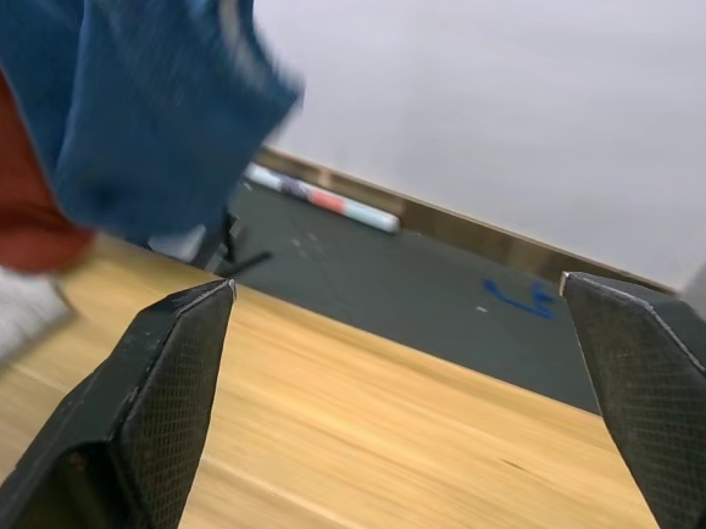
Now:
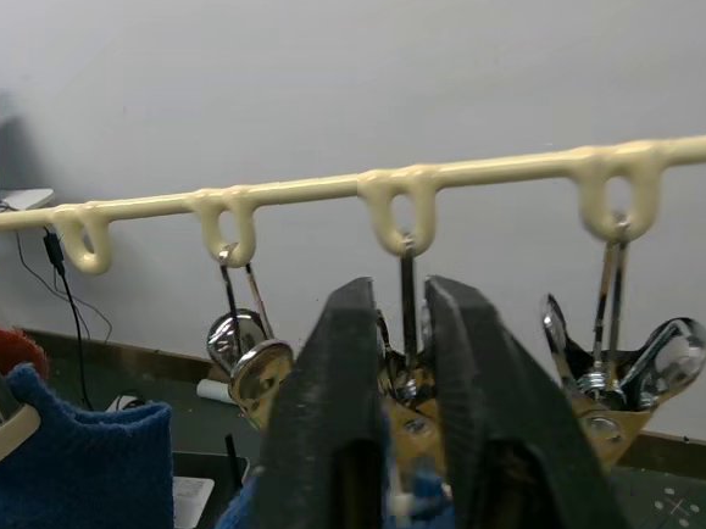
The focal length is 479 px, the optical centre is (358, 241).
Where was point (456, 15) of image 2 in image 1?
out of view
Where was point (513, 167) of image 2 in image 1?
out of view
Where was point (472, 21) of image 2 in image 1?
out of view
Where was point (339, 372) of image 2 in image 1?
on the gripper
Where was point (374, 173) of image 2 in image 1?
out of view
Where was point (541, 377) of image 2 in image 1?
on the gripper
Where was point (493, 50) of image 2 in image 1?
out of view
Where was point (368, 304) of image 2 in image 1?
on the gripper
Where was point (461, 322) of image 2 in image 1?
on the gripper
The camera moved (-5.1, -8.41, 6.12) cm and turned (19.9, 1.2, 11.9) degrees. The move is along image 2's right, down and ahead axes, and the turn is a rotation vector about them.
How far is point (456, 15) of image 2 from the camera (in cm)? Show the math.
In image 1: out of view, so can't triangulate
Estimated depth ~ 69.1 cm
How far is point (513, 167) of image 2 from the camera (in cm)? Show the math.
In image 1: out of view, so can't triangulate
Estimated depth ~ 10.7 cm
